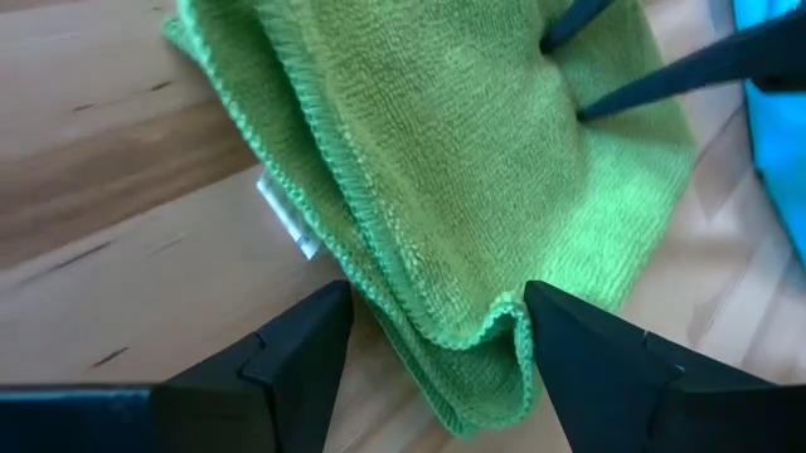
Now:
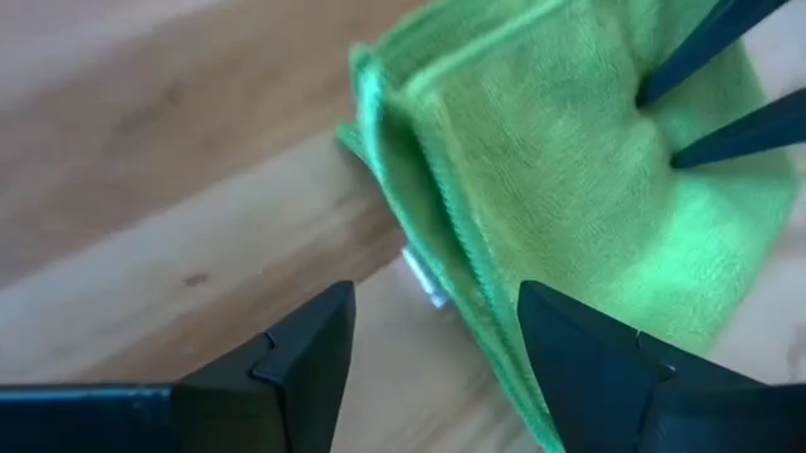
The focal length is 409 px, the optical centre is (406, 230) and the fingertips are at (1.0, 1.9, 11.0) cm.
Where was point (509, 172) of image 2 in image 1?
[395, 95]
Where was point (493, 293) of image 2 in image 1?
[372, 232]
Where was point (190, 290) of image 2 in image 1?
out of view
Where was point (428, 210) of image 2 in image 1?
[282, 123]
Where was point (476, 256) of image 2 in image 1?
[350, 184]
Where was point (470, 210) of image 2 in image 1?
[343, 134]
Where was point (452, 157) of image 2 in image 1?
[317, 64]
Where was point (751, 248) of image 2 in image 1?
[654, 212]
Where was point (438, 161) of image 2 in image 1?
[297, 65]
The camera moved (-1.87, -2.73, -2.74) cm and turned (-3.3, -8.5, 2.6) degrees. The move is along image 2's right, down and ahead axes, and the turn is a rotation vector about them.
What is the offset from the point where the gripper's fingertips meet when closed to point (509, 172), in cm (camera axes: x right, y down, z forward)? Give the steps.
Same point in image 1: (395, 95)
Lens distortion: small
Without the rotation = (395, 95) rotated by (3.3, 8.5, -2.6) degrees = (449, 67)
Shift in y = 67 - 172 = -105 px
Pixels from centre = 67 - 230 = -163 px
Depth = (focal length * move down - pixels from centre * move ahead) / shift = (409 * (-2.73) - (-163) * (-2.74)) / (-105) = (-1116.57 - 446.62) / (-105) = -1563.19 / (-105) = 14.9 cm
Right of the camera = (x - centre x) * depth / focal length = (509 - 406) * 14.9 / 409 = 3.8 cm
Down from the camera = (y - centre y) * depth / focal length = (172 - 230) * 14.9 / 409 = -2.1 cm
Offset = (right, down, depth) - fingertips = (3.8, -2.1, 14.9) - (1.0, 1.9, 11.0) = (2.8, -4.0, 3.9) cm
Between the fingers? no
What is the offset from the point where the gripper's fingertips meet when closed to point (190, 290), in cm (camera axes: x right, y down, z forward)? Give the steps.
Same point in image 1: out of view, so can't triangulate
Depth by eye: about 10.4 cm
Right of the camera = (x - centre x) * depth / focal length = (190 - 406) * 10.4 / 409 = -5.5 cm
Down from the camera = (y - centre y) * depth / focal length = (290 - 230) * 10.4 / 409 = 1.5 cm
Offset = (right, down, depth) - fingertips = (-5.5, 1.5, 10.4) - (1.0, 1.9, 11.0) = (-6.5, -0.4, -0.6) cm
Between the fingers? no
